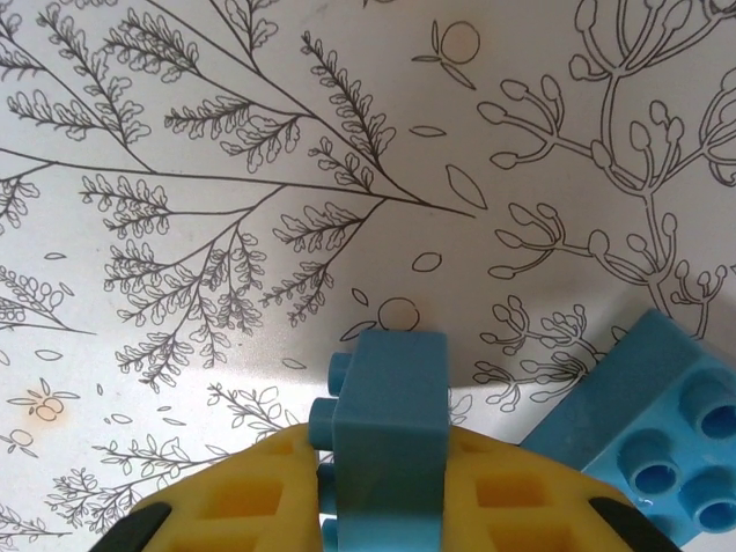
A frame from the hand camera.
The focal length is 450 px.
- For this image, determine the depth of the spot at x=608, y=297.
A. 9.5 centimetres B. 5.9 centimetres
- A
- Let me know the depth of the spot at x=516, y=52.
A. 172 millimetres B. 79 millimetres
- B
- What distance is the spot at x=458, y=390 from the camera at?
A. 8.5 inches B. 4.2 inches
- B
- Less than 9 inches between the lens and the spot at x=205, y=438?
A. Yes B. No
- A
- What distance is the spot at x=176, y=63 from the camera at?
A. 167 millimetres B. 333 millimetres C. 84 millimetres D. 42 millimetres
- C
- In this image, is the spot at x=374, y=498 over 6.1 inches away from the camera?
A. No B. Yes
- A
